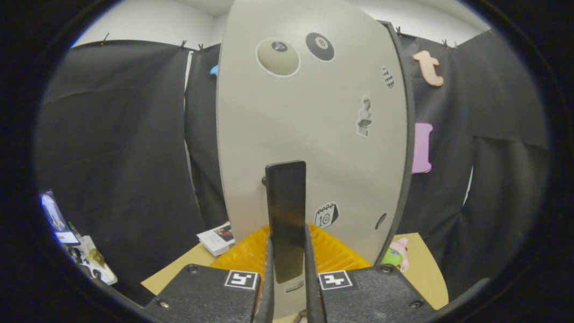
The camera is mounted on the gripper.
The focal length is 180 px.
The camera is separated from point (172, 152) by 87.9 cm.
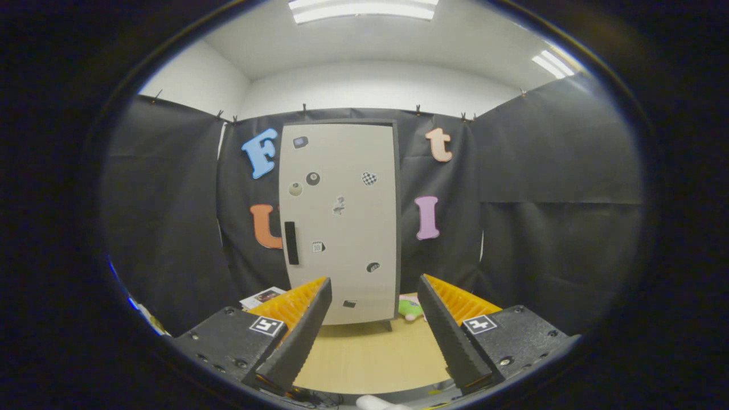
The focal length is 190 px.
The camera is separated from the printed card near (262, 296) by 66.7 cm.
